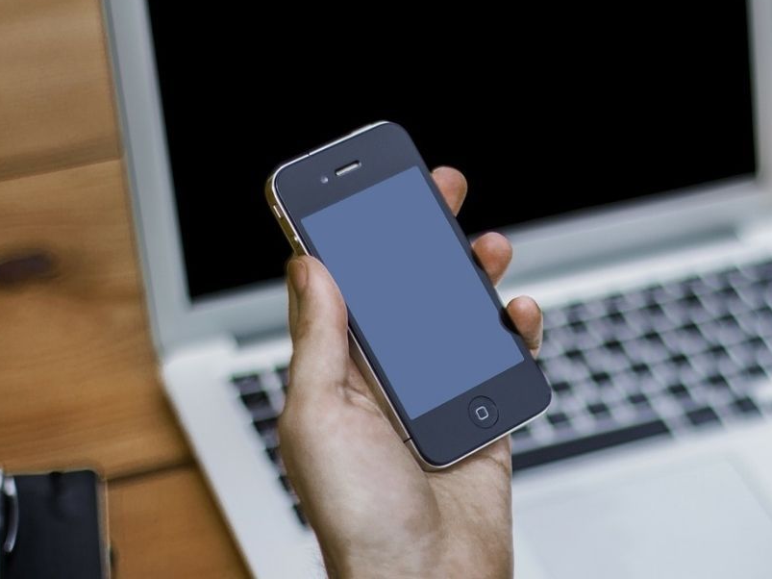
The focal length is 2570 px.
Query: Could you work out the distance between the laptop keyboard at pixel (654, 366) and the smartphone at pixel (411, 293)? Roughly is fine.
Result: ~14 cm.
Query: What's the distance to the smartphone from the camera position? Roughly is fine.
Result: ~100 cm.
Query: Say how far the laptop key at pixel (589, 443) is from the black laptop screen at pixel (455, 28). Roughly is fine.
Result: ~19 cm.
